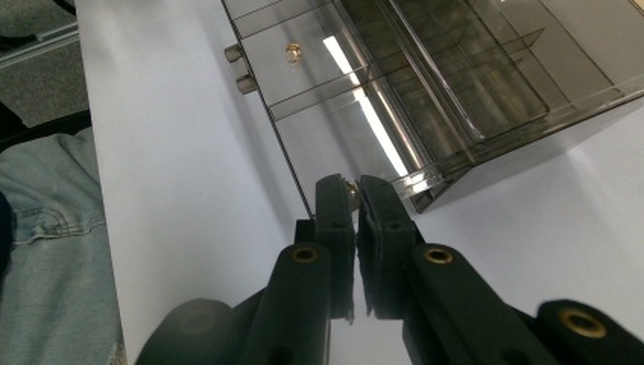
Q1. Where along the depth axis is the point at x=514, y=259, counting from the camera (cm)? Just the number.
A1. 23.6

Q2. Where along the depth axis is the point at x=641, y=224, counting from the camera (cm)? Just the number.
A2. 23.9

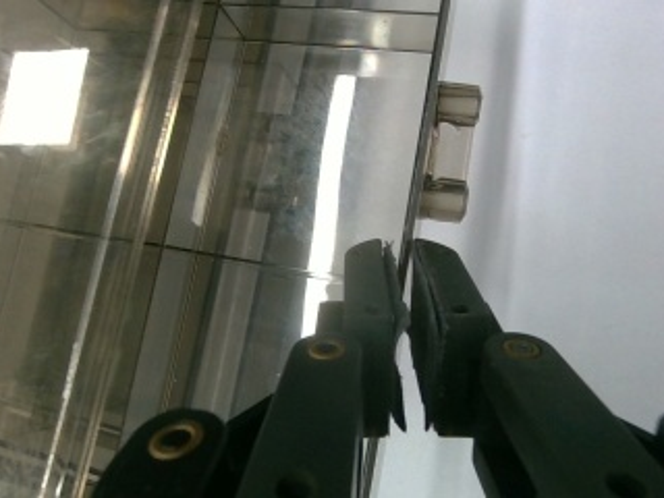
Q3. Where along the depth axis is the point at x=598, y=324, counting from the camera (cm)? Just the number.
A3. 17.4

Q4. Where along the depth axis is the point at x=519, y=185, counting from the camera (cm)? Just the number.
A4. 18.8

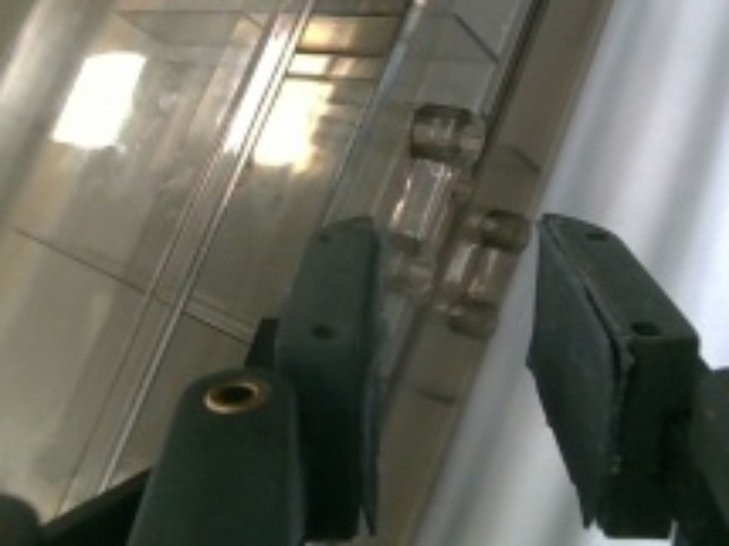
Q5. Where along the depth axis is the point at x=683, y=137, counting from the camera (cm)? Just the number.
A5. 19.4

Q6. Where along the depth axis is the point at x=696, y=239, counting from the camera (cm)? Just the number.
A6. 18.5

